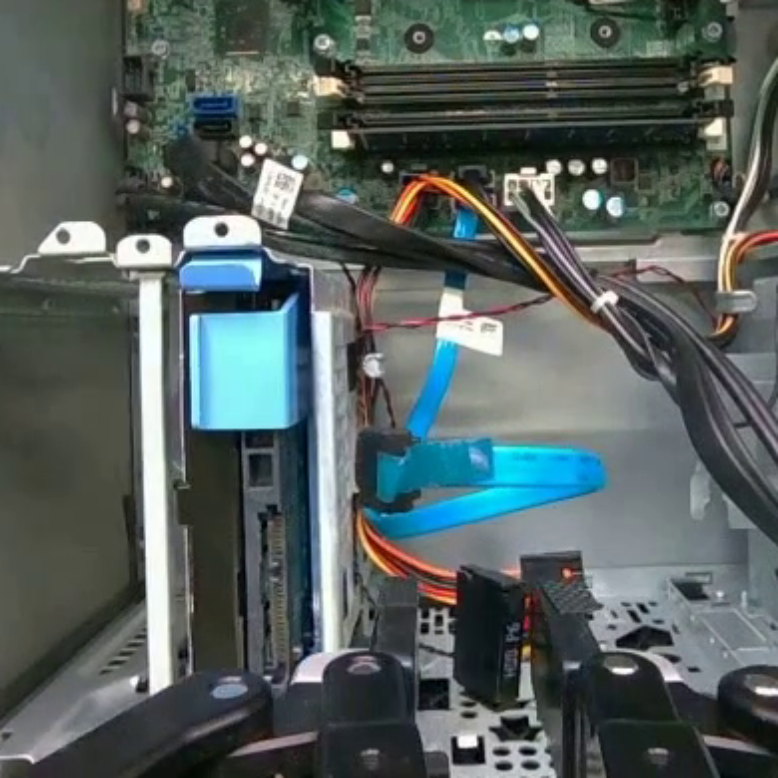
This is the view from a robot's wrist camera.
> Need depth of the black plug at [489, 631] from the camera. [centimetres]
Around 16 cm.
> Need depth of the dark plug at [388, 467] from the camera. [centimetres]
Around 25 cm.
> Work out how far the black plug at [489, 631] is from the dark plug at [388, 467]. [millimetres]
Best guess: 98 mm.
